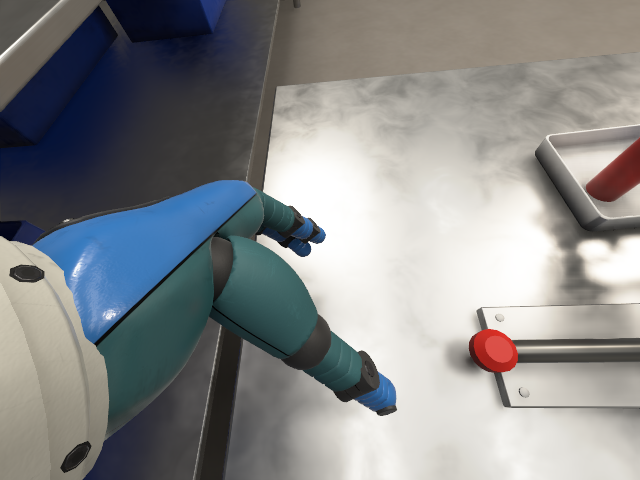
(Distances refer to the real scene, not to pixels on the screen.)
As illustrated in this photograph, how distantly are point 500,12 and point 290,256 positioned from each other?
296.6 cm

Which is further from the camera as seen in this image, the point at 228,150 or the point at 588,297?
the point at 228,150

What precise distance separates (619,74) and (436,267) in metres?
0.503

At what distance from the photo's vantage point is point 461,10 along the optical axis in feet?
7.267

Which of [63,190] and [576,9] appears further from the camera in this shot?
[576,9]

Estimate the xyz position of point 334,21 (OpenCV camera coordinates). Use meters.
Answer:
(0.126, -1.899, 2.329)

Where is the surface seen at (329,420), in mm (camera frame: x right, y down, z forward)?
(9, 171, 254)

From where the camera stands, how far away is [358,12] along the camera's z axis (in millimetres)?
2369

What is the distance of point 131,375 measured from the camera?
5.3 cm

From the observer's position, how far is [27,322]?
0.130ft

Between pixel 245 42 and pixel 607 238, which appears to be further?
pixel 245 42

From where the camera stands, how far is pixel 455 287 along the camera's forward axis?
0.999ft

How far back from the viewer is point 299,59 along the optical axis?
2080 millimetres

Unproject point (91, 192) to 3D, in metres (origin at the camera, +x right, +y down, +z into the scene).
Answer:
(-0.767, -0.159, 0.899)

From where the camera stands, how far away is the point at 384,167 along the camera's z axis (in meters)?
0.402

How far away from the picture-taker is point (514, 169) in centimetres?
37.8

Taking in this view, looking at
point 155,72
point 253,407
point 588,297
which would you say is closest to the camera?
point 253,407

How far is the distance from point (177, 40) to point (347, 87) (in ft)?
4.581

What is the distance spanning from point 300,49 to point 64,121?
1722 millimetres

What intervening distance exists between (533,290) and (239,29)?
170.6 centimetres

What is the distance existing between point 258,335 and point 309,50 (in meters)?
2.558

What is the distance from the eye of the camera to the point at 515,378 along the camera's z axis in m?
0.247

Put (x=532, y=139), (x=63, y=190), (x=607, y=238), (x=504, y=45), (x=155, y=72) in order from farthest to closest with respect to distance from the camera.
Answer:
1. (x=504, y=45)
2. (x=155, y=72)
3. (x=63, y=190)
4. (x=532, y=139)
5. (x=607, y=238)
